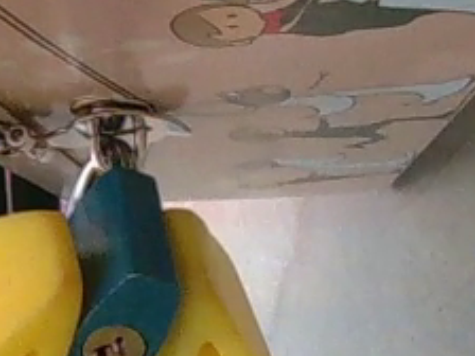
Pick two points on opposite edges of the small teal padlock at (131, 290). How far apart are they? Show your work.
Actual size ≈ 1.2 cm
Edges: (85, 288), (179, 293)
Apparent size = √((179 - 85)² + (293 - 288)²) = 94 px
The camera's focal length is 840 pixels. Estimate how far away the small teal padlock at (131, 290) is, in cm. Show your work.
Depth = focal length · actual size / apparent size = 840 · 1.2 / 94 = 10.7 cm
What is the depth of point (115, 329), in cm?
10.4
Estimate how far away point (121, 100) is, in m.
0.12
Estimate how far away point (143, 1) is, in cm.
8.8
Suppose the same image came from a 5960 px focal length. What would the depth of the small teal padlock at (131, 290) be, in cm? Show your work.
Depth = focal length · actual size / apparent size = 5960 · 1.2 / 94 = 76.1 cm
